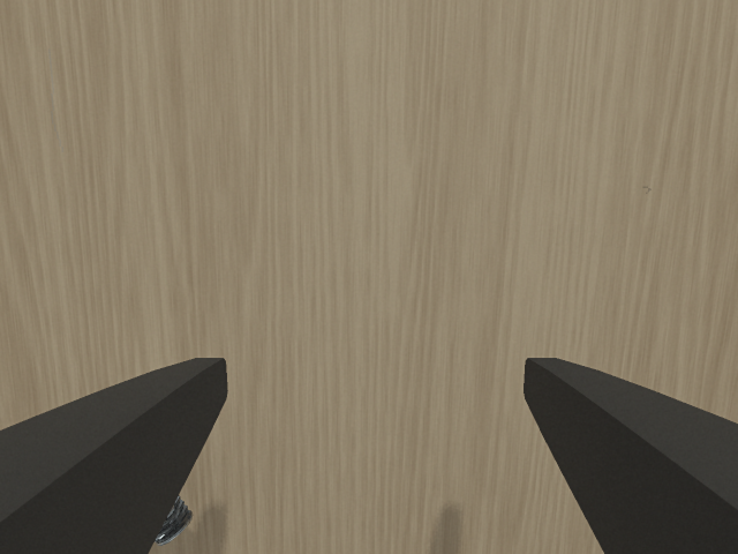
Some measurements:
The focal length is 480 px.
I'd like the distance from the camera to the point at (551, 301).
6.3 in
What is the distance between the camera and the point at (186, 321)?
6.4 in
Is the camera more than 12 in away from the point at (556, 279)? Return a boolean.
false
What's the 3D distance the point at (186, 321) to the point at (443, 387)?
3.5 in
